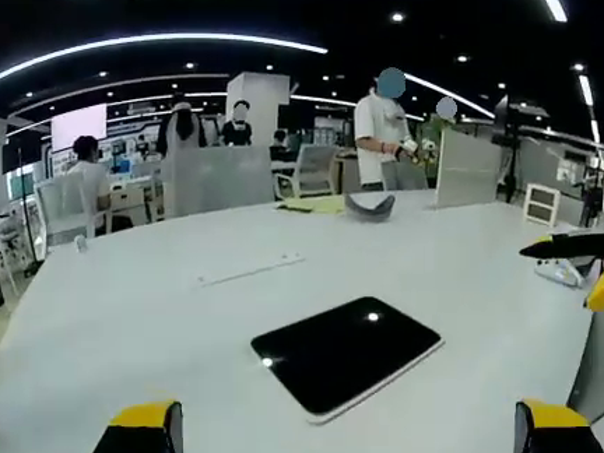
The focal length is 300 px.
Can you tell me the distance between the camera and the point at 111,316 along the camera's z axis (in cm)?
43.1

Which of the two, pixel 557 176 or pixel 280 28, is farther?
pixel 557 176

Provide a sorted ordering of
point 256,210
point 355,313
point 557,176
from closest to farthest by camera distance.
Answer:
point 355,313 → point 256,210 → point 557,176

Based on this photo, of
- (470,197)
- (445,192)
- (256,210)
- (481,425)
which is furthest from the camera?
(470,197)

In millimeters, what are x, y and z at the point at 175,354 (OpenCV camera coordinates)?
(-178, 165, 349)

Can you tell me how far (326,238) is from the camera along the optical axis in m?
0.80

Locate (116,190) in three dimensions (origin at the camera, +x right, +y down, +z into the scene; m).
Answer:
(-1.618, -0.375, 2.204)

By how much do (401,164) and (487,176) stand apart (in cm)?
53.7

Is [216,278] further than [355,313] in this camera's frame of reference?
Yes

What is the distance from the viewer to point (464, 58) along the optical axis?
3792mm

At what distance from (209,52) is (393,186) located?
14.507 ft

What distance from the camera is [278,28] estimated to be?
3478 mm

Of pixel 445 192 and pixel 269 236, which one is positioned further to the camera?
pixel 445 192

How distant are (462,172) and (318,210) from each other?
766mm

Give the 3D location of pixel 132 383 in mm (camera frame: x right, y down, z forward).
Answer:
(-224, 183, 289)

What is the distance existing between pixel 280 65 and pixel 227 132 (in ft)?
7.60

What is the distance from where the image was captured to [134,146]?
555.4cm

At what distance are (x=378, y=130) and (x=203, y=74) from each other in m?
4.95

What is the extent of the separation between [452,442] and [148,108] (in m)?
7.25

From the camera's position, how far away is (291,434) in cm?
23.5

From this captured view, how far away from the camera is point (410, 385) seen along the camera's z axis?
28.8cm

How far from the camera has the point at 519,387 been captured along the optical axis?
0.824ft

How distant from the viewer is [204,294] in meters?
0.51
